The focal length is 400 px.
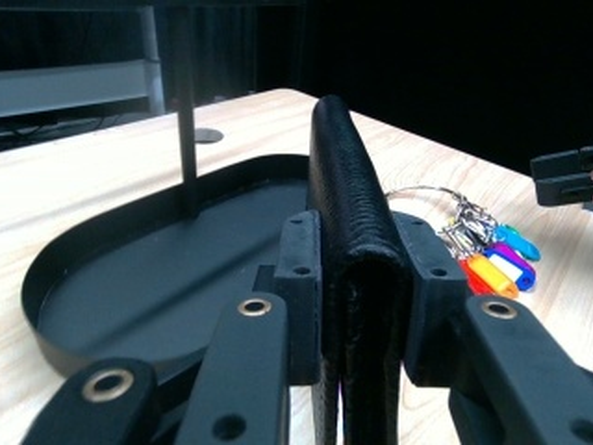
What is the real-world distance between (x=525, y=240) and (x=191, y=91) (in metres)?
0.323

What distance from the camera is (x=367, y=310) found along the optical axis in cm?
8.1

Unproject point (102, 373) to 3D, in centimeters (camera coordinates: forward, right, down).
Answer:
(5.9, -2.8, 2.2)

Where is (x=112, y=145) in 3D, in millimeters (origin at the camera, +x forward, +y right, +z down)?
(470, -211, -88)

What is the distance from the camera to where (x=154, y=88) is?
1729mm

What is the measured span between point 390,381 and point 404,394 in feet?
0.580

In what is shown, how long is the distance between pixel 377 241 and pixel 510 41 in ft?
3.409

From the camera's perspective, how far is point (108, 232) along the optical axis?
0.315 meters

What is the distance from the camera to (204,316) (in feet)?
0.899

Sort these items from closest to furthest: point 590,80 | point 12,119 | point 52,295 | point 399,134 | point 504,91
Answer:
1. point 52,295
2. point 399,134
3. point 590,80
4. point 504,91
5. point 12,119

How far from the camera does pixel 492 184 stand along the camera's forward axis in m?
0.484

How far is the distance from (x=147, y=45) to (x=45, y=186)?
4.811 ft

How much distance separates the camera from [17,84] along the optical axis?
146.2cm

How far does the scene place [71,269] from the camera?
295 mm

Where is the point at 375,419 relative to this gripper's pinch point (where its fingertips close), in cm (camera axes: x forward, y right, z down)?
(-2.7, 0.3, 3.5)

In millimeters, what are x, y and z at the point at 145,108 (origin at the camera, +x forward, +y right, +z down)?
(2143, -791, -599)

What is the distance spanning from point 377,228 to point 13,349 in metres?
0.253

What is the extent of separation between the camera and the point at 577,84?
825mm

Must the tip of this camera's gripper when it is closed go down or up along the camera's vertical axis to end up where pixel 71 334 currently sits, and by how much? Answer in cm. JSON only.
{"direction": "down", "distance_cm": 6.2}

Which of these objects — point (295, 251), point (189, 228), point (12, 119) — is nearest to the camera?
point (295, 251)

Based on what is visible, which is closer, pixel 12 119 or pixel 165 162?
pixel 165 162

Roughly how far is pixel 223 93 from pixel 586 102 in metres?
1.978

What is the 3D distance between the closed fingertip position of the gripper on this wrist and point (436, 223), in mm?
313

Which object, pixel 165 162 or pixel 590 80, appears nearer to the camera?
pixel 165 162

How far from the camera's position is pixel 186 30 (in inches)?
10.94

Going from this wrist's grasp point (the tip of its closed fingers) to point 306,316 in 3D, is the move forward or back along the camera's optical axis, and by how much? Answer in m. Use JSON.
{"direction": "back", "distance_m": 0.036}

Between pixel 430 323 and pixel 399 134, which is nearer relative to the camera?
pixel 430 323
